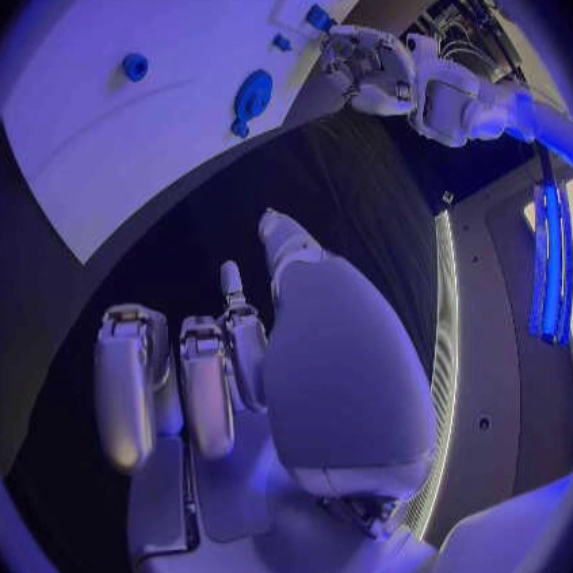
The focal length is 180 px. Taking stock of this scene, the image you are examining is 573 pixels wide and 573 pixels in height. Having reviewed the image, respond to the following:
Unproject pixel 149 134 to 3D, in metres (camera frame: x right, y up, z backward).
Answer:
(-0.116, 0.106, -0.110)

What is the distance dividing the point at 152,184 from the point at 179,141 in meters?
0.05

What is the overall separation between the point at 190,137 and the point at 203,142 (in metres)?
0.03

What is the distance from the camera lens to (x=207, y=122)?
0.17 m

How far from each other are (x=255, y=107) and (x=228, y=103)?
0.04 meters

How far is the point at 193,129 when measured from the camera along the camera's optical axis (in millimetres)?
154

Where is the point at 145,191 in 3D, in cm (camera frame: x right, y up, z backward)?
(-15.2, 8.5, -15.4)

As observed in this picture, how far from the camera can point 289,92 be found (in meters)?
0.25

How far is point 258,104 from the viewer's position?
0.19 m

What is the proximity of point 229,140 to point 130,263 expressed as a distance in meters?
0.19

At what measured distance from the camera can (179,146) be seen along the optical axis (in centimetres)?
15.6

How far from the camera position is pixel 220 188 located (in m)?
0.27

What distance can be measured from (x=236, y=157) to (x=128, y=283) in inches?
9.50

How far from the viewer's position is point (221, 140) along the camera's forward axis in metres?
0.21

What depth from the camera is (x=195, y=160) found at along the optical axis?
0.20 metres

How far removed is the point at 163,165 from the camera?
0.505 ft

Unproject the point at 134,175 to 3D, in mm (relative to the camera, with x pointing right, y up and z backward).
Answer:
(-141, 86, -125)

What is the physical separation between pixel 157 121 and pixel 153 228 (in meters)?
0.13
